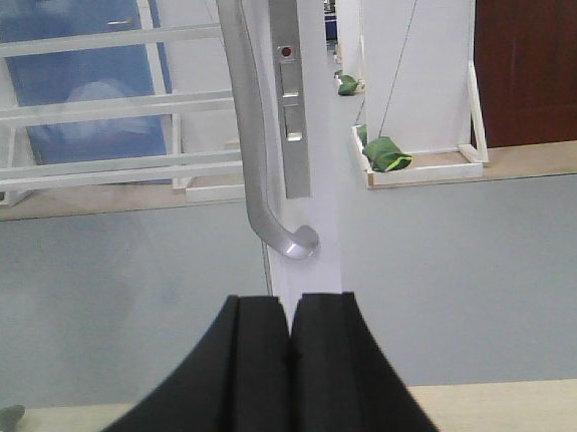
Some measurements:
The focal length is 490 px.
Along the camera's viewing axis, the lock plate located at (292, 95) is 18.0 inches out.
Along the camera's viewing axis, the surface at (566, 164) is 110.4 inches out.
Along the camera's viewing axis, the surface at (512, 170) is 110.6 inches out.
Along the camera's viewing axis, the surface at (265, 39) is 17.2 inches out.
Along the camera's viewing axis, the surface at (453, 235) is 86.2 inches out.
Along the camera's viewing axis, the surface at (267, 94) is 18.0 inches out.
